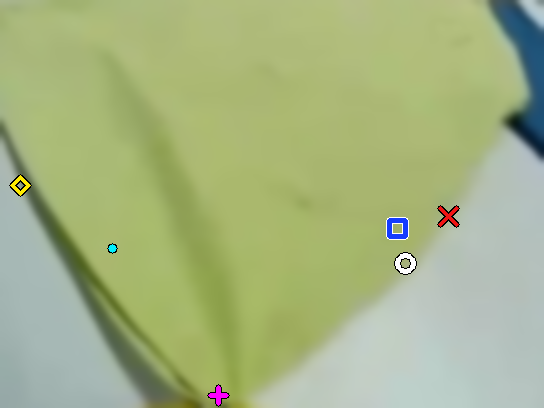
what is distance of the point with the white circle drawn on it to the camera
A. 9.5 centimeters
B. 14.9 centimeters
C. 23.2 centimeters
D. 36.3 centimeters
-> B
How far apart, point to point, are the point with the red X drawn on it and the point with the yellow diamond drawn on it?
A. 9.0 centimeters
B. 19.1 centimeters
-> B
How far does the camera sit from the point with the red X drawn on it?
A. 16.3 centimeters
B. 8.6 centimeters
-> A
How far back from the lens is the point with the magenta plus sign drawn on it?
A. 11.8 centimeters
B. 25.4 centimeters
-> A
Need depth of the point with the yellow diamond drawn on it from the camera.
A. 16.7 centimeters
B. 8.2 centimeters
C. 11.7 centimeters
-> A
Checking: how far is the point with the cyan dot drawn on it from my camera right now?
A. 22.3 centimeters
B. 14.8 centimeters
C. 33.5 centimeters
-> B
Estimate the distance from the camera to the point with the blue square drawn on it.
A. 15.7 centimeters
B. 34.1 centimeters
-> A
